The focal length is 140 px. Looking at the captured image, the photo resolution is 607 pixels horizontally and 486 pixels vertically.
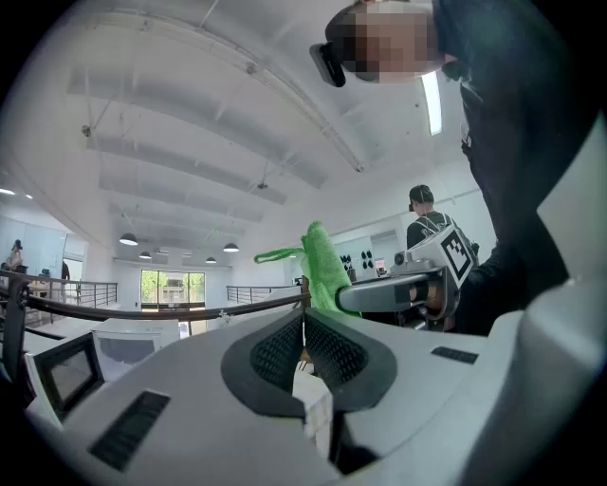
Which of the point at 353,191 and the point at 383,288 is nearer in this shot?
the point at 383,288

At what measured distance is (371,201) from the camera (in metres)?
2.813

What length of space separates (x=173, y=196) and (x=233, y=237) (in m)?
2.903

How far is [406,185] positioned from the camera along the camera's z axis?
2398 mm

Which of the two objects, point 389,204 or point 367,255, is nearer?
point 389,204

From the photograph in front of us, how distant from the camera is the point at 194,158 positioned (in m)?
2.386

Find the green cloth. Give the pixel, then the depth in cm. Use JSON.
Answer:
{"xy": [322, 271], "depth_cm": 15.4}

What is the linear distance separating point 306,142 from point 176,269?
6.450 m

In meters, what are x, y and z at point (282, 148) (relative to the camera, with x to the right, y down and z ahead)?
(-0.408, -1.793, 2.523)

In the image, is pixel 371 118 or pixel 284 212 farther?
pixel 284 212

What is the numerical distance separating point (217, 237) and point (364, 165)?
5.619 meters

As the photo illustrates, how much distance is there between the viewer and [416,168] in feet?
7.504

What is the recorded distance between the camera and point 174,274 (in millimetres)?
4655

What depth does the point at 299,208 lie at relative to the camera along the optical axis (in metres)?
4.037

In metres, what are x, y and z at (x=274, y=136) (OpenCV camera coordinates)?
(-0.510, -1.868, 2.231)

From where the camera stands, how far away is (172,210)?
11.355 feet

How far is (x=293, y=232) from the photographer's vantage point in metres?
4.062

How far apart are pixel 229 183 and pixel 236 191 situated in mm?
409
